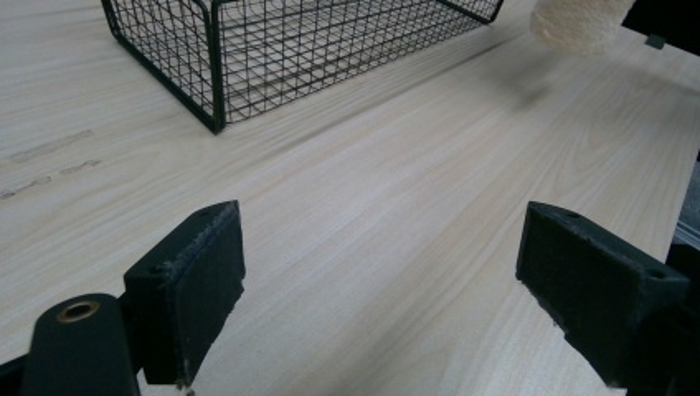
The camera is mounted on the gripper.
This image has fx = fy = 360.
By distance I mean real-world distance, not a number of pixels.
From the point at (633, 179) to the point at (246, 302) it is 0.287 metres.
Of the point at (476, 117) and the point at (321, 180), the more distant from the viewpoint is the point at (476, 117).
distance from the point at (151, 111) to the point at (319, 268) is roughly 0.157 metres
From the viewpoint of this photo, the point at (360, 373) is 0.149 metres away.
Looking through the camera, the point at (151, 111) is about 0.234 metres away.
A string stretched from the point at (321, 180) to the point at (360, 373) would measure 0.110 metres.
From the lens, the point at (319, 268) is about 0.178 metres away.
